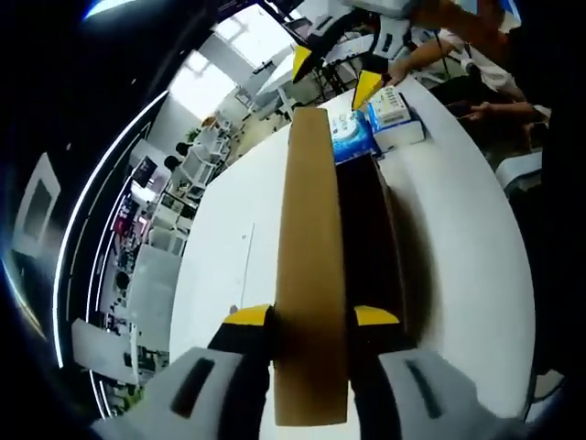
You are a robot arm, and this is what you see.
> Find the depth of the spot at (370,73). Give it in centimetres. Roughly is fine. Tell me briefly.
It's about 14 cm away.
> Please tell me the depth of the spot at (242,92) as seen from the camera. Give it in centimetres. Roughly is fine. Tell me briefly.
Roughly 352 cm.
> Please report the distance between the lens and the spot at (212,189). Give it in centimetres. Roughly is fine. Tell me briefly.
The spot at (212,189) sits about 95 cm away.
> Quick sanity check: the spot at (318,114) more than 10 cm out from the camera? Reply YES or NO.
YES
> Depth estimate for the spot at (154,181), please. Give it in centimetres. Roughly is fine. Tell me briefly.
257 cm.
